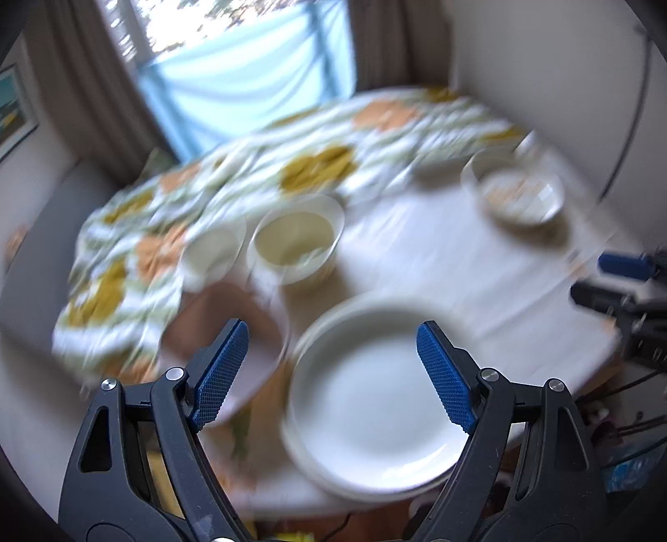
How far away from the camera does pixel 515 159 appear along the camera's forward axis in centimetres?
37.8

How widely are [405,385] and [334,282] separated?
5.89 inches

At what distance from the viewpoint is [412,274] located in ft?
0.980

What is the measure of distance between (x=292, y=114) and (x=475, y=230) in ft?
3.518

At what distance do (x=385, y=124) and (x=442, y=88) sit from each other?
569 millimetres

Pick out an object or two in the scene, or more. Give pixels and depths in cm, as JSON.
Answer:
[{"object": "round table", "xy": [492, 267], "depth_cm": 27.8}, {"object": "small white bowl", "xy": [211, 254], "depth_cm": 36.5}, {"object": "shallow patterned dish", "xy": [515, 194], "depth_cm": 33.8}, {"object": "deeper cream bowl", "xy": [294, 244], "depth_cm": 34.1}, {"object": "big white plate", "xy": [371, 400], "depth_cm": 22.0}, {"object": "floral cloth", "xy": [317, 166], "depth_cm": 79.7}]

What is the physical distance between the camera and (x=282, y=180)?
790 millimetres

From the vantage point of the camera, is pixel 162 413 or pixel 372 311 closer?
pixel 162 413

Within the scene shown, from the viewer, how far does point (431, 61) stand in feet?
3.456

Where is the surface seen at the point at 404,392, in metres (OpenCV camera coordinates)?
(0.069, 0.133, 0.218)

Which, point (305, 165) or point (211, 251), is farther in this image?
point (305, 165)

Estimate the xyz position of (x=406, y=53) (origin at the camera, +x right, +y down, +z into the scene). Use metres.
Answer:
(0.394, -1.107, 1.046)

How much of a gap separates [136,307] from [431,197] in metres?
0.794

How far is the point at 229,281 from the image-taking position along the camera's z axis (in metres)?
0.280

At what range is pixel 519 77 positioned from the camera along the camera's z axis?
660 millimetres

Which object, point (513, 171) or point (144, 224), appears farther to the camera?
point (144, 224)

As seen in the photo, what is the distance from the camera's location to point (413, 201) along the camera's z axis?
37.2 centimetres

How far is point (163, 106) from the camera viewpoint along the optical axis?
3.418 feet
